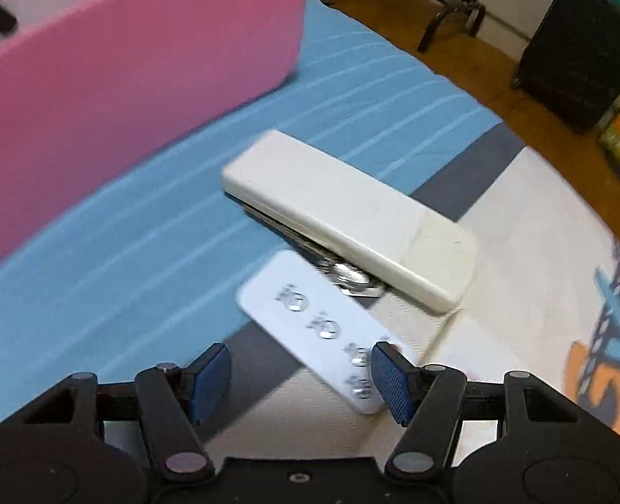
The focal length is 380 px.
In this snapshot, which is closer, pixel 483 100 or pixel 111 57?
pixel 111 57

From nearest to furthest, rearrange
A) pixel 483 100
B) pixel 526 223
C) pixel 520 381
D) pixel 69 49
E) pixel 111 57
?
1. pixel 520 381
2. pixel 69 49
3. pixel 111 57
4. pixel 526 223
5. pixel 483 100

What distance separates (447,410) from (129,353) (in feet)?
0.48

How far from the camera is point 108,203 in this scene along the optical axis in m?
0.20

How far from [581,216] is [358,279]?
0.23 m

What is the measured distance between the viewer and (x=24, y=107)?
4.98 inches

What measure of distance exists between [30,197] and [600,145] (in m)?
1.65

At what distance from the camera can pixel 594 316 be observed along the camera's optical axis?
21.2cm

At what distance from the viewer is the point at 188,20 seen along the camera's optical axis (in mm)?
165

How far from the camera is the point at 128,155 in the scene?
202 millimetres

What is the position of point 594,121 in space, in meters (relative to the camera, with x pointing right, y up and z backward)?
(1.011, 0.472, -1.026)

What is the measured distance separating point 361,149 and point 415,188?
45mm

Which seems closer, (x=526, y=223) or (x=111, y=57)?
(x=111, y=57)

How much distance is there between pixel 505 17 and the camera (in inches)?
45.77

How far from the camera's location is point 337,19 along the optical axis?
13.99 inches

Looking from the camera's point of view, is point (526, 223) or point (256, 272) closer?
point (256, 272)

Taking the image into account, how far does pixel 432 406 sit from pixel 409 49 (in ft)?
4.37

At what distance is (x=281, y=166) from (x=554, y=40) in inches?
51.00

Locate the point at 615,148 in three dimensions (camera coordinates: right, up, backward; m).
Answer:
(1.174, 0.410, -1.087)

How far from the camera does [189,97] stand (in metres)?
0.21

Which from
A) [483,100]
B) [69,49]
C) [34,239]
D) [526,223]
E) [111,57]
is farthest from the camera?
[483,100]

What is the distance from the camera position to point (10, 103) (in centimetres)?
11.9

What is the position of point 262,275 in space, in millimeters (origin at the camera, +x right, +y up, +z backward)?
(-23, -11, -188)
